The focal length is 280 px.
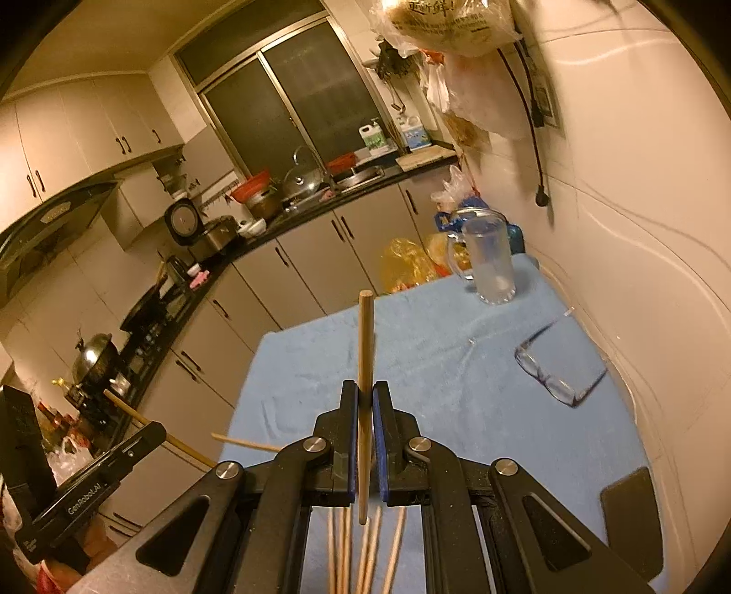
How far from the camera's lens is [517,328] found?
0.426m

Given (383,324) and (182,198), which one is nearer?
(383,324)

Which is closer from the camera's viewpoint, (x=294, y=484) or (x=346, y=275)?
(x=294, y=484)

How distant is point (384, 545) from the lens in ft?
0.854

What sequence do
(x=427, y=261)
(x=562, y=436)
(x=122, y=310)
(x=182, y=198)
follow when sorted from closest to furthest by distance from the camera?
1. (x=562, y=436)
2. (x=427, y=261)
3. (x=122, y=310)
4. (x=182, y=198)

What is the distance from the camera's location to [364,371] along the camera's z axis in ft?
0.381

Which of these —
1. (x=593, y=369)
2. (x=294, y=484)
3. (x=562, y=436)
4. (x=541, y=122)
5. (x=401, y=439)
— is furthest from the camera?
(x=541, y=122)

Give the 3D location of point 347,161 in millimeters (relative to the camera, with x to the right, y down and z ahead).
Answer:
(-91, -1034, 1689)

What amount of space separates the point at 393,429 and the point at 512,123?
0.640m

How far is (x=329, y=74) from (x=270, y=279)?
4.829 feet

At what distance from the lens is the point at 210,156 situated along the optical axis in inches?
62.94

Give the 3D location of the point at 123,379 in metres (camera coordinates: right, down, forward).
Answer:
(-0.928, 0.251, 0.782)

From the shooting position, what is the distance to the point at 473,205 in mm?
1023

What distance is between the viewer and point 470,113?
0.467 metres

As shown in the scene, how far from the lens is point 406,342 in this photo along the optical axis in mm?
518

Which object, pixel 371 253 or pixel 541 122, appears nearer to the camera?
pixel 541 122

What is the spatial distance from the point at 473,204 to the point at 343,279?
888 millimetres

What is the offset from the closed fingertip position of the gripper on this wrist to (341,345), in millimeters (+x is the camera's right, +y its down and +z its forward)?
(-43, 26, 461)

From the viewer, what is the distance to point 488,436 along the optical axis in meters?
0.321

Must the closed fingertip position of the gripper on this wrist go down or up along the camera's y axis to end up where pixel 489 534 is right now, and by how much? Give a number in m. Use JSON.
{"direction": "down", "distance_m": 0.025}

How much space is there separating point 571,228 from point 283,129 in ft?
6.165

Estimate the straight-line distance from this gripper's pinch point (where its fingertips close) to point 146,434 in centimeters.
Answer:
17.4

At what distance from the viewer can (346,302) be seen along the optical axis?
178.1 cm

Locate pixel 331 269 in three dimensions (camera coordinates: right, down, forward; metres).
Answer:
(-0.176, -0.269, 1.629)

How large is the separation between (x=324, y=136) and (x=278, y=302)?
3.939 ft

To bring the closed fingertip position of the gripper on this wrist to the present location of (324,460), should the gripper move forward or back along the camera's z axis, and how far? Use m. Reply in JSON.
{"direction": "back", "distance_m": 0.052}

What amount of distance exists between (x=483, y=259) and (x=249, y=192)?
165.7cm
